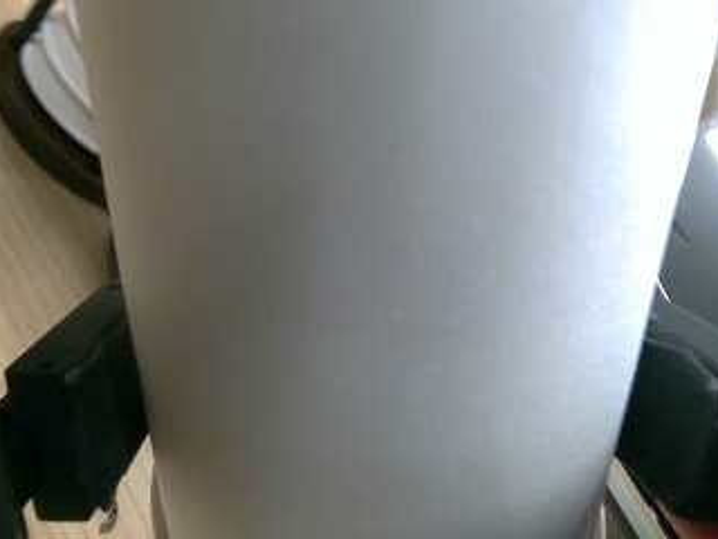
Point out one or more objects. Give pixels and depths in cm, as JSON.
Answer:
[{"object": "cup", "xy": [389, 270], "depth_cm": 4.8}]

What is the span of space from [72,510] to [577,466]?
0.216ft

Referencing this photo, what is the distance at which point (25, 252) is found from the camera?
0.556 ft

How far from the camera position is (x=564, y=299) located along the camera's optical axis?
0.052 meters

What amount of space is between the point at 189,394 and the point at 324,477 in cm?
1.9

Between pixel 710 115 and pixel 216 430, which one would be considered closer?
pixel 216 430

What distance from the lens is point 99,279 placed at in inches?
7.65

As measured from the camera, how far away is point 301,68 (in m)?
0.041

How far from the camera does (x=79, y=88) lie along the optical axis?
193 millimetres

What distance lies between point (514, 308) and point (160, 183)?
0.128 feet

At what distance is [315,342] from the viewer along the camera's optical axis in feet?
0.166

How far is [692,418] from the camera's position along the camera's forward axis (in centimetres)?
6.6

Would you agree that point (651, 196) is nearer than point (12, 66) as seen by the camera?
Yes

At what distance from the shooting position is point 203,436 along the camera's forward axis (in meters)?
0.060

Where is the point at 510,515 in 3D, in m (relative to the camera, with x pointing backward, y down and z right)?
(-0.062, 0.031, 0.019)

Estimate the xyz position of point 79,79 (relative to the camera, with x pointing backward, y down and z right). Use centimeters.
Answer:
(-19.2, -7.8, -11.5)

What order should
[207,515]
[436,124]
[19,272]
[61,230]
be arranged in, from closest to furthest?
[436,124], [207,515], [19,272], [61,230]

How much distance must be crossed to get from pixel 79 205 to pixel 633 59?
21.9 centimetres
